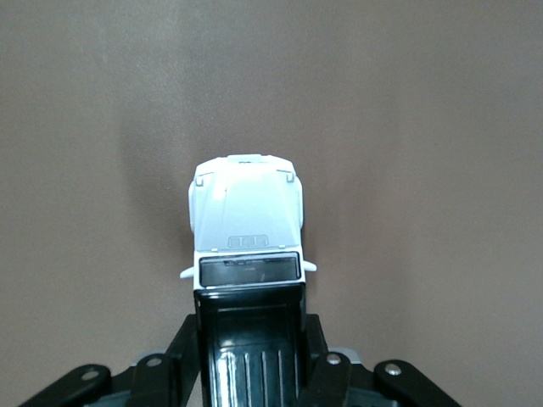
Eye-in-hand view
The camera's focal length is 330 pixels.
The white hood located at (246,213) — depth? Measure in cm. 14.2
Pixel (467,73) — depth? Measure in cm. 18.0
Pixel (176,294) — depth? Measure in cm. 17.8
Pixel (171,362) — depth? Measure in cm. 12.0
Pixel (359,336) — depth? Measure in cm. 19.0
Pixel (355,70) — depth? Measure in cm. 17.4
